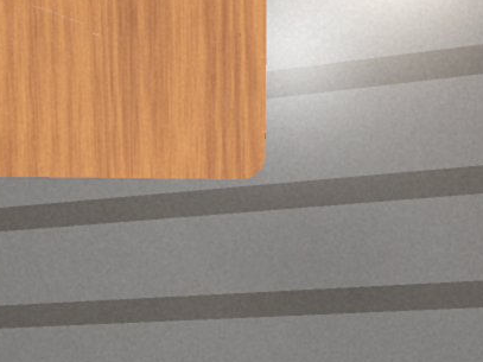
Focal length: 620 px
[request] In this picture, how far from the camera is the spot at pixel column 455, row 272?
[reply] approximately 28 cm
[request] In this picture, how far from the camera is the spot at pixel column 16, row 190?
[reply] approximately 30 cm
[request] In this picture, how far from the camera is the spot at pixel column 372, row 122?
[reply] approximately 28 cm
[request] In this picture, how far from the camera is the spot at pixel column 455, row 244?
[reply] approximately 28 cm
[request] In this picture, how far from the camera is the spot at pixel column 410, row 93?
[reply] approximately 28 cm
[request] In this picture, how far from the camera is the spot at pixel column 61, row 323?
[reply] approximately 31 cm
